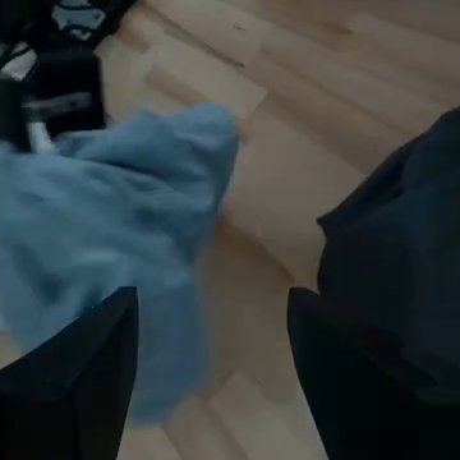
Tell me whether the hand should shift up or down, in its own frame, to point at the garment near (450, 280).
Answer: In the gripper's own frame, pointing straight at the garment near (450, 280) requires the gripper to move down.
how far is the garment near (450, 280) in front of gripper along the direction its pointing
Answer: Along the gripper's pointing direction, the garment near (450, 280) lies ahead of the fingertips by 10.7 cm.
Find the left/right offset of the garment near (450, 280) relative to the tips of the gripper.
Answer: Measured sideways from the fingers, the position of the garment near (450, 280) is 14.1 cm right.
